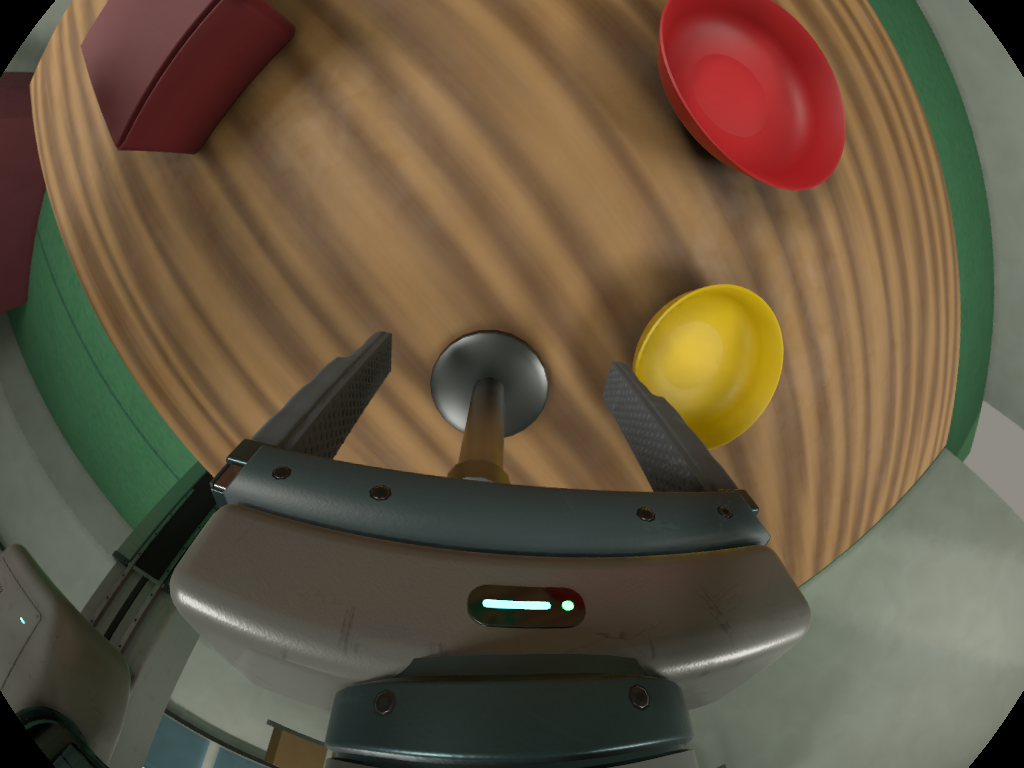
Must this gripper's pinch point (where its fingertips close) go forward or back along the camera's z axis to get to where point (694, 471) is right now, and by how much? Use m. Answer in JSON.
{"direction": "back", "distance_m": 0.096}

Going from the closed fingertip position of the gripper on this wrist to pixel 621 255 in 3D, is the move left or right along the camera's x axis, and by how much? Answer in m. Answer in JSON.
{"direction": "right", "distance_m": 0.083}

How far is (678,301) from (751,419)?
12.4 centimetres

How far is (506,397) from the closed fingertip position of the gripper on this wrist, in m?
0.063

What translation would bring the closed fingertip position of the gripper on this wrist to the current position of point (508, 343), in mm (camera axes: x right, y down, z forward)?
(4, -18, 44)

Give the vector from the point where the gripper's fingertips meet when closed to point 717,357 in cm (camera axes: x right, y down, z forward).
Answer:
(17.2, -1.0, 4.9)

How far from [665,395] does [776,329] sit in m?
0.103

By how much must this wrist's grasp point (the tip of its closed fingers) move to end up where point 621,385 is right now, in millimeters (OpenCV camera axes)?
(65, 12, -21)

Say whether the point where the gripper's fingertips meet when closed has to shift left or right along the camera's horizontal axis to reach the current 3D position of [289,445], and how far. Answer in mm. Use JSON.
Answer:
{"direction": "left", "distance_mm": 60}

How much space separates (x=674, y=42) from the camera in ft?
0.490

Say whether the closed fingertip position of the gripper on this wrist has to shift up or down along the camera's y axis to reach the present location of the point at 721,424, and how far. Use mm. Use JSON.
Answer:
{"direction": "down", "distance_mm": 44}

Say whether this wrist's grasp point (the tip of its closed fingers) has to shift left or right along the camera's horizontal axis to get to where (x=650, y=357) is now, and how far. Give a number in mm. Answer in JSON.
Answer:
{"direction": "right", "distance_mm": 109}

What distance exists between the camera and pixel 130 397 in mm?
1213

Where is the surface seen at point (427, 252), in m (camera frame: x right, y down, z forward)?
(-0.058, -0.091, 0.232)

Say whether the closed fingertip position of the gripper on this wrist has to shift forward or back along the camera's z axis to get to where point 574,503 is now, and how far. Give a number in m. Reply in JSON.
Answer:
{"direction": "back", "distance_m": 0.132}

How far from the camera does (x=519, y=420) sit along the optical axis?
277 mm

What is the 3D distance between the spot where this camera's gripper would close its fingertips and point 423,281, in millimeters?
89

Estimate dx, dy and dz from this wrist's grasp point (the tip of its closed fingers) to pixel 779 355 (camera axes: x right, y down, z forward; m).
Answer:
(0.207, -0.010, 0.010)

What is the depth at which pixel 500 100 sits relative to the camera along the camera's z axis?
0.188 meters

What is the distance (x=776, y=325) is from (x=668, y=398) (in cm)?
10.4
